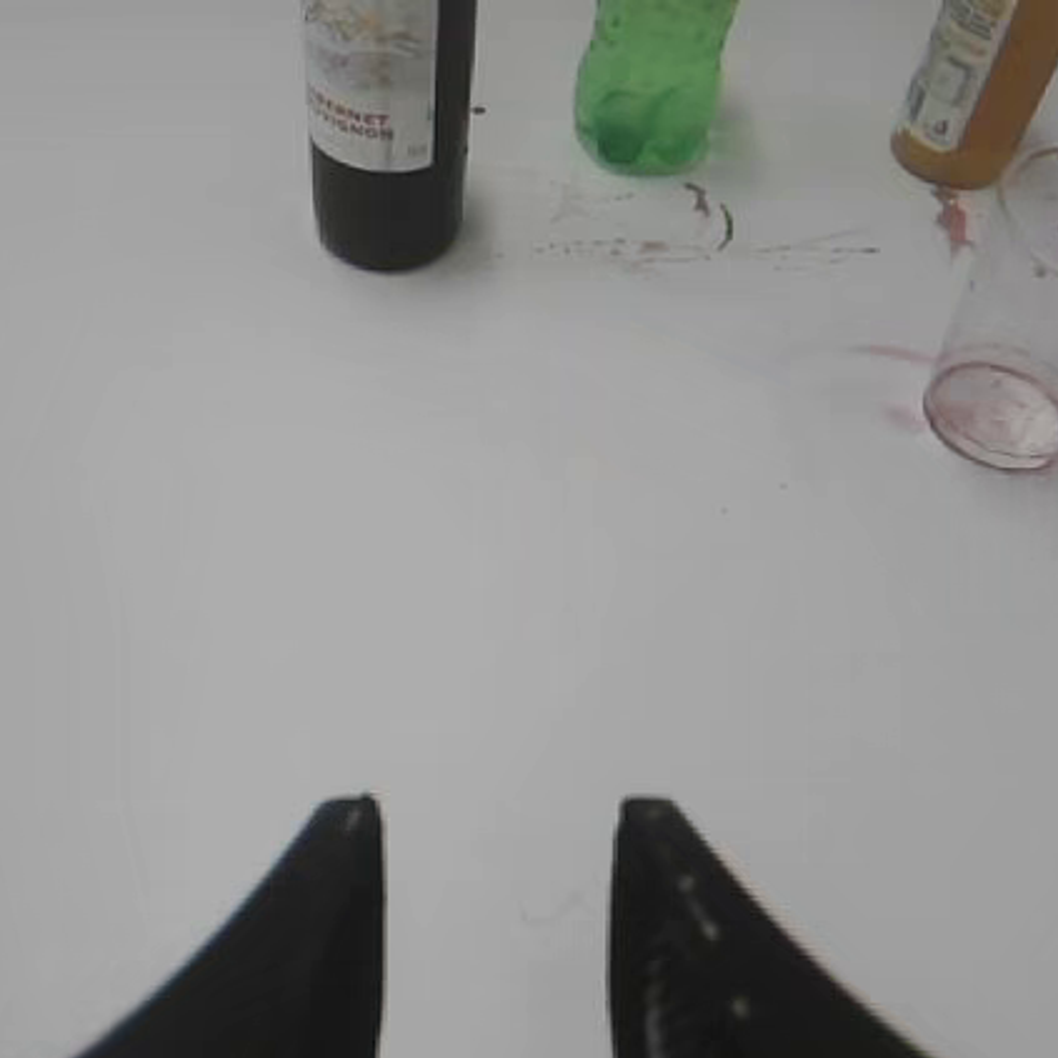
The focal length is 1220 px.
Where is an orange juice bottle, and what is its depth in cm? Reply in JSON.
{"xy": [976, 88], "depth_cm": 52.8}
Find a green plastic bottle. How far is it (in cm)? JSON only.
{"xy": [654, 88], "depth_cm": 52.1}
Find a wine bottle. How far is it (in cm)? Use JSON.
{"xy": [393, 126], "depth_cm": 44.3}
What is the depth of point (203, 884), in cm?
33.7
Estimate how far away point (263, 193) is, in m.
0.53
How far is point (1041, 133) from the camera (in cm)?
60.4
